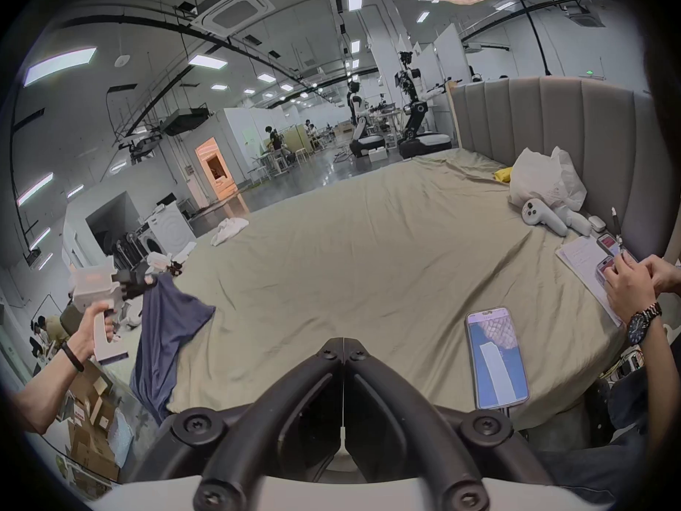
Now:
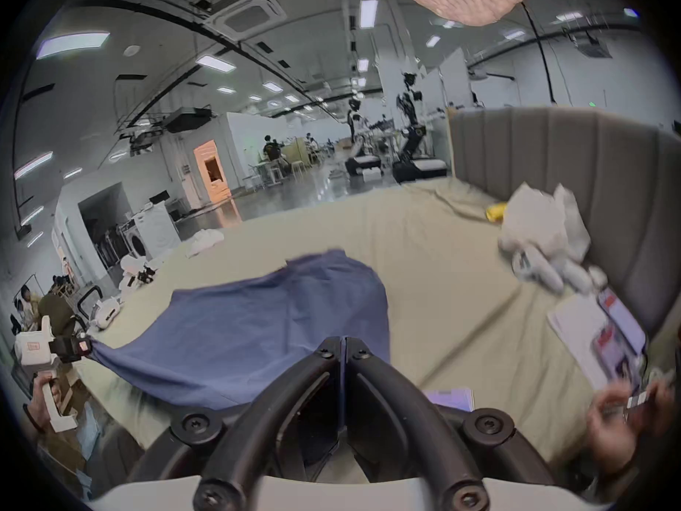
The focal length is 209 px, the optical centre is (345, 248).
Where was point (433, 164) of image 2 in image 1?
[437, 139]
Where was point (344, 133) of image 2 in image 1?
[343, 116]
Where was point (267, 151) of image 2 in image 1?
[272, 141]
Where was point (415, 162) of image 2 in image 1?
[419, 138]
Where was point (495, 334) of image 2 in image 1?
[516, 267]
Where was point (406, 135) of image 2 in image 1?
[408, 112]
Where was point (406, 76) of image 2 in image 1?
[402, 54]
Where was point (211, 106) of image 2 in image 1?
[207, 105]
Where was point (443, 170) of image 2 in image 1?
[448, 144]
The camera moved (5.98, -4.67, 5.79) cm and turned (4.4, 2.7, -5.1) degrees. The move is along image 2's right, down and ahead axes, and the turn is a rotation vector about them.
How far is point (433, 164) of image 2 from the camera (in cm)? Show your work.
Same point in image 1: (437, 139)
Lens distortion: too large to triangulate
Depth by eye ≈ 231.0 cm
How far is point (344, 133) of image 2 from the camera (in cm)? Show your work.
Same point in image 1: (343, 116)
Lens distortion: too large to triangulate
Depth by eye ≈ 641.2 cm
